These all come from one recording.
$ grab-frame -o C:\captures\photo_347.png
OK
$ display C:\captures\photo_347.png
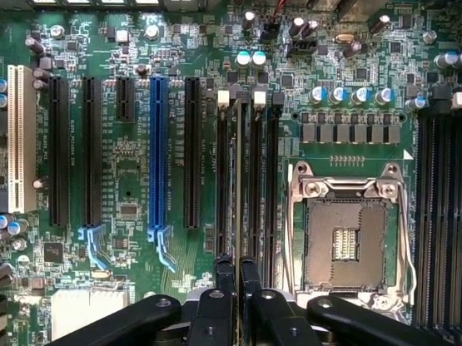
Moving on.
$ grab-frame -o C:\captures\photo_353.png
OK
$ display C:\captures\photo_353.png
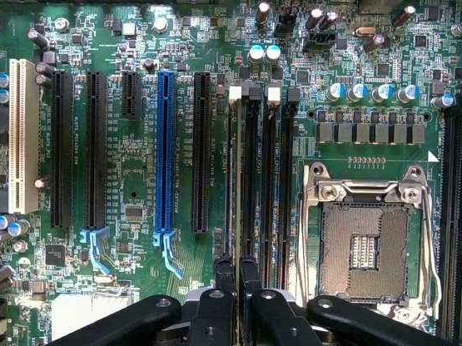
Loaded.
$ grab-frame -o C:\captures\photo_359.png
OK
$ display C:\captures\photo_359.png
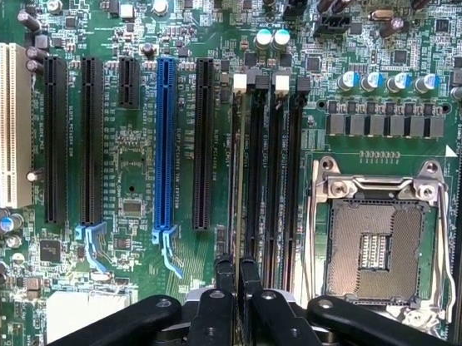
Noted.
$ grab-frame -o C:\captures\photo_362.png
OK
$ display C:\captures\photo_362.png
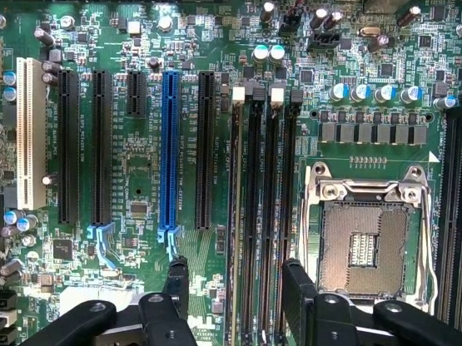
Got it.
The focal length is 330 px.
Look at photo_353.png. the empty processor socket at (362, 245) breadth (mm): 49
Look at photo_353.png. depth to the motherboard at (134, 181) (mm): 194
